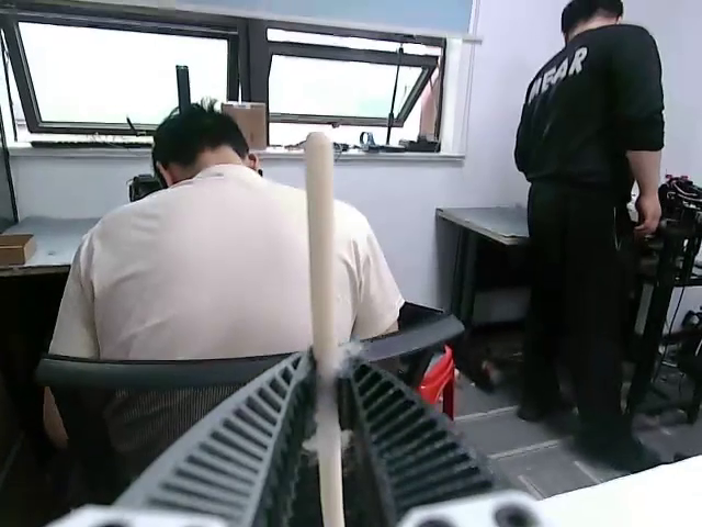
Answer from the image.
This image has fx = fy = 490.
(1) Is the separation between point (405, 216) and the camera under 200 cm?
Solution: nope
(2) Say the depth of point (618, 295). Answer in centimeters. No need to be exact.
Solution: 157 cm
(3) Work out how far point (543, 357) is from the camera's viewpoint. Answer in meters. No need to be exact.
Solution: 1.92 m
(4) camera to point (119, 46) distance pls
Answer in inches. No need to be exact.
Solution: 75 in
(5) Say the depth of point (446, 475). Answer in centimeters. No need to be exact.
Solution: 9 cm
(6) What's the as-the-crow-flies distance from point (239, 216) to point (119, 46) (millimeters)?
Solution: 1579 mm
